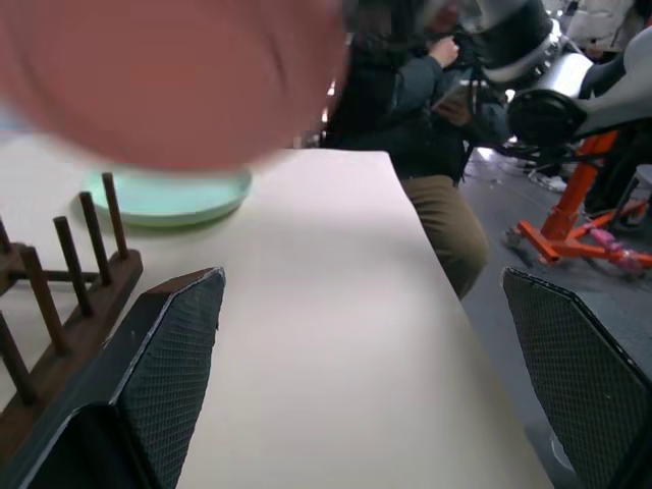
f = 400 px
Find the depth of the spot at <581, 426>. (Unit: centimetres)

7.2 centimetres

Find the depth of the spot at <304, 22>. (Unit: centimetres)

22.9 centimetres

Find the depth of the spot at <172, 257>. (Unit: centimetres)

39.4 centimetres

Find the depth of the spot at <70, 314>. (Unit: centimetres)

30.9 centimetres

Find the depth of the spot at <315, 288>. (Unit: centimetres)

36.6 centimetres

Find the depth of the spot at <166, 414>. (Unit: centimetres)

6.7 centimetres

